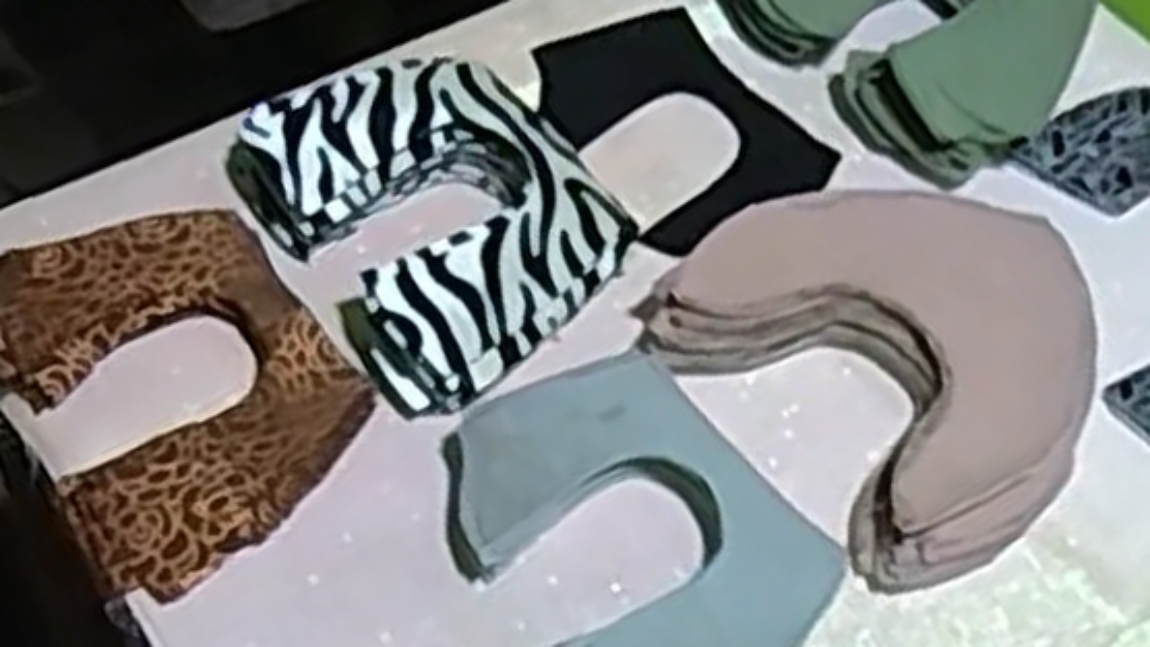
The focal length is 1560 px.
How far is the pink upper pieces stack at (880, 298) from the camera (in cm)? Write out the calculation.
Edge pixels: (731, 217), (1026, 532)
Physical size: about 19.1 cm
Apparent size = sqrt((1026 - 731)^2 + (532 - 217)^2) = 432 px
Distance from the camera = focal length * physical size / apparent size = 1560 * 19.1 / 432 = 69.0 cm
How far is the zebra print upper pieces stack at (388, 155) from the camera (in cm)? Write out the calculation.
Edge pixels: (258, 102), (500, 384)
Physical size: about 17.0 cm
Apparent size = sqrt((500 - 258)^2 + (384 - 102)^2) = 372 px
Distance from the camera = focal length * physical size / apparent size = 1560 * 17.0 / 372 = 71.3 cm
